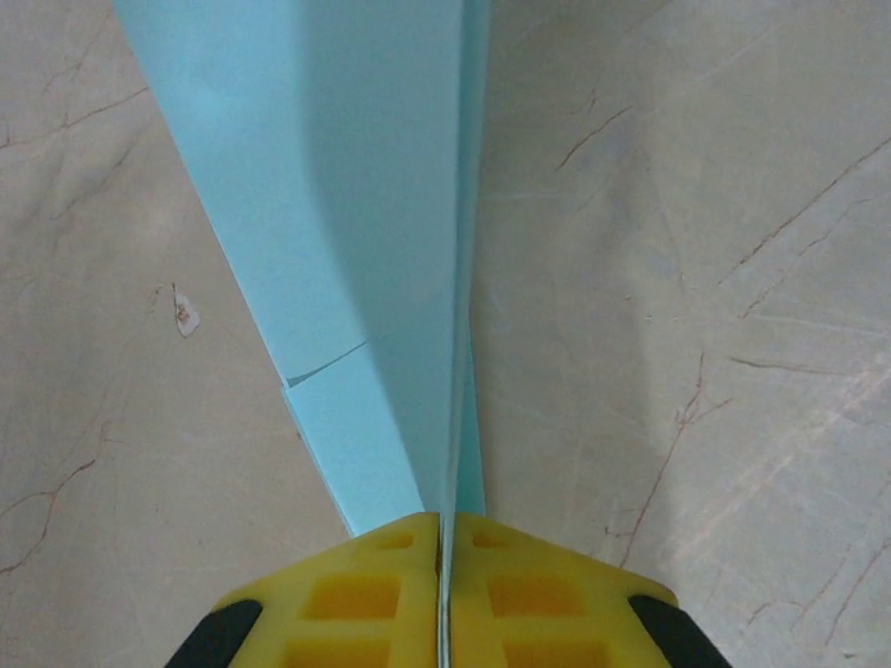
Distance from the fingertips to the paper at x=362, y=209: 6.5 cm.
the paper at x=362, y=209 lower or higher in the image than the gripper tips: Higher.
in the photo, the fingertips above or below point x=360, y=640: Above.
